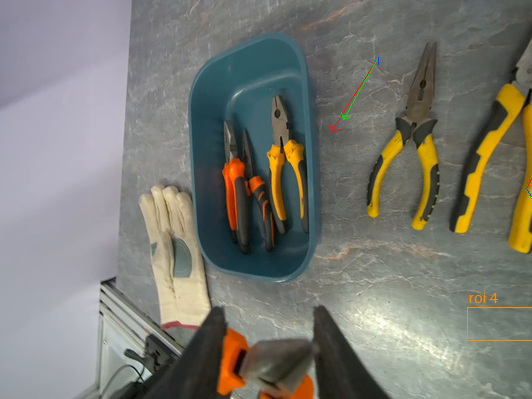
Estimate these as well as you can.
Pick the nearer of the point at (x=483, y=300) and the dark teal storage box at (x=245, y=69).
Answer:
the point at (x=483, y=300)
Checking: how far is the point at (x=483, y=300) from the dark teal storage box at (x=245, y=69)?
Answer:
0.338 meters
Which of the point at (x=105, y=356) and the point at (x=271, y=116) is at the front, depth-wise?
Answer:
the point at (x=271, y=116)
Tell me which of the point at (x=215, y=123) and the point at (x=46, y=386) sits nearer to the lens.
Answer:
the point at (x=215, y=123)
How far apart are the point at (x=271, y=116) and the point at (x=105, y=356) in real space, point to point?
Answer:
0.714 meters
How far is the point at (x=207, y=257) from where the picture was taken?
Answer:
0.288 meters
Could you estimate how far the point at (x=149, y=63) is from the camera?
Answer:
0.429 meters
